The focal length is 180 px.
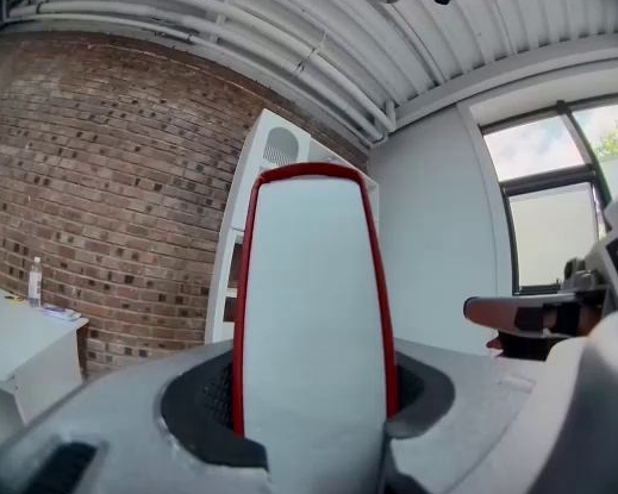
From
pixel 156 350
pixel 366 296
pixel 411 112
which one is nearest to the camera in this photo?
pixel 366 296

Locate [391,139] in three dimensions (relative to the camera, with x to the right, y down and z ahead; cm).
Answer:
(93.5, -122.6, 176.5)

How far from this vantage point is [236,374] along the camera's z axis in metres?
0.063

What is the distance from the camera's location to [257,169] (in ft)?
2.438

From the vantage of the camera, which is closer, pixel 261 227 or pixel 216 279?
pixel 261 227

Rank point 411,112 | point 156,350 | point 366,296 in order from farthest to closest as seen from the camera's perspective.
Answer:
point 411,112, point 156,350, point 366,296

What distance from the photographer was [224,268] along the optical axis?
642 mm

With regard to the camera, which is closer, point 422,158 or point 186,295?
point 186,295

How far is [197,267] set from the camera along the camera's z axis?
2.751 ft

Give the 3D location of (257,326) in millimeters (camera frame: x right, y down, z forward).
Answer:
(-21, 33, 68)

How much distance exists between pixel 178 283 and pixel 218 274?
0.320 m

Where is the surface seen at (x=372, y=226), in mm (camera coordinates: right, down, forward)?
(32, -10, 87)

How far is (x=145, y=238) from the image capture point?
69.6 centimetres

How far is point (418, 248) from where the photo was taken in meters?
1.421

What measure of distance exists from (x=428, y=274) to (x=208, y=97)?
2111mm

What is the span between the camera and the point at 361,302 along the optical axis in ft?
0.233

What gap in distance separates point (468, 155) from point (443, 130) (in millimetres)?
389

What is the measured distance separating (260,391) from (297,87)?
1.752 m

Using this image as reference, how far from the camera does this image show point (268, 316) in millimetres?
69

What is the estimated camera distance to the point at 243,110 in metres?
1.052

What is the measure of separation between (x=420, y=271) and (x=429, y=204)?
60.7cm

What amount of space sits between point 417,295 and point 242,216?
1.461m

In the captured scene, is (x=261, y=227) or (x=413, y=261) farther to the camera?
(x=413, y=261)
